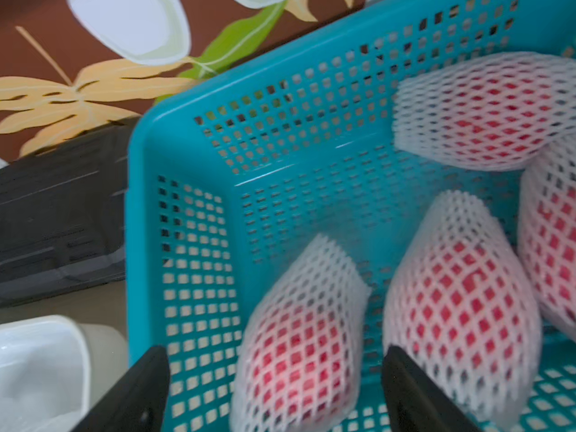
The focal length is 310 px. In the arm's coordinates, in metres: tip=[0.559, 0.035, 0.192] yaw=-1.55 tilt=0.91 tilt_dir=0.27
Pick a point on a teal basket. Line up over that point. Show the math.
Teal basket: at (267, 161)
Where the gripper would land: (325, 349)
Offset right in the picture ≈ -0.055 m
Offset up in the picture ≈ 0.150 m
Picture right, in the arm's axes = (cos(yaw), sin(yaw)) = (cos(-1.55), sin(-1.55)) = (0.021, -1.000)
Picture up, in the arm's axes = (-sin(yaw), cos(yaw)) = (1.000, 0.021)
Move = offset right · picture right + offset up · picture up = -0.055 · (0.021, -1.000) + 0.150 · (1.000, 0.021) = (0.149, 0.058) m
Target = tip + move = (0.559, 0.035) + (0.149, 0.058) = (0.708, 0.093) m
Length of the move = √(0.149² + 0.058²) = 0.160 m
Lined up already (within 0.02 m)? 0.160 ≥ 0.02, so no
